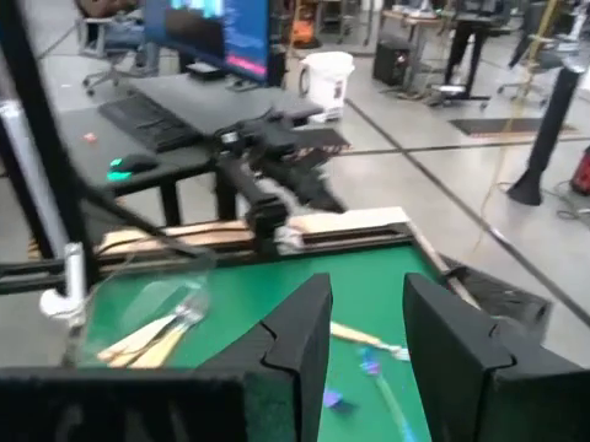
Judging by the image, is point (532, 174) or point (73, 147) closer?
point (73, 147)

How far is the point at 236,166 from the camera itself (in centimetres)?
98.7

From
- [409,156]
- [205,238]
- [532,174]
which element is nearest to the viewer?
[205,238]

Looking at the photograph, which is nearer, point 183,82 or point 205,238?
point 205,238

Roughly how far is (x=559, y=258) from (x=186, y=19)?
8.285 feet

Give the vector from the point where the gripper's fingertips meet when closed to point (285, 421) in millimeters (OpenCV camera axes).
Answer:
(-20, 8, -55)

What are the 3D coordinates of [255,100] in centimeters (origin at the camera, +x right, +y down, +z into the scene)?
(-14.4, -44.4, 147.9)

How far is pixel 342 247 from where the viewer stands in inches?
38.90

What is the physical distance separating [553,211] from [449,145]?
1.229 meters

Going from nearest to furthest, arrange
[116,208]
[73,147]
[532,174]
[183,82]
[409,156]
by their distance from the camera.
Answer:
[116,208] → [73,147] → [183,82] → [532,174] → [409,156]

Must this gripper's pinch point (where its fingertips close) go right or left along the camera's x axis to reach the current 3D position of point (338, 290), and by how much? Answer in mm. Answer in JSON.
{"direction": "right", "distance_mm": 79}

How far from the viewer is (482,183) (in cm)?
328.6

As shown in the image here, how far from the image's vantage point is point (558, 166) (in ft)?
11.668

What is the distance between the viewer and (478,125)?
434.4 centimetres

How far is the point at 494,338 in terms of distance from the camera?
0.066 metres

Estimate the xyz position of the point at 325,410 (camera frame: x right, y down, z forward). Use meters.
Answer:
(0.049, 0.307, 0.641)

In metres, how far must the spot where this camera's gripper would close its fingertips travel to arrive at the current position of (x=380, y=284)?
0.827

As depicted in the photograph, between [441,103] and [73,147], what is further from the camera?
[441,103]

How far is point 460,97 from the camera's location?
15.744ft

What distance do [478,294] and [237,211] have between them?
831 mm

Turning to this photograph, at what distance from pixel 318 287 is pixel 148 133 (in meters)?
1.310

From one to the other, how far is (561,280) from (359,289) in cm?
200.4

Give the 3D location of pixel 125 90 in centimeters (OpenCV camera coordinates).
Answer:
(-64.1, -49.9, 156.6)

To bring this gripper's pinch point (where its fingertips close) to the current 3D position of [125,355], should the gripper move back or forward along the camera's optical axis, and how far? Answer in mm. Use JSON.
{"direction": "forward", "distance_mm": 584}

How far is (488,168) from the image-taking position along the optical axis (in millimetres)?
3531

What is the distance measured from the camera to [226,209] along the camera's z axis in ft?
3.678

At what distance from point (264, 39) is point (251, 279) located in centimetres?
66.7
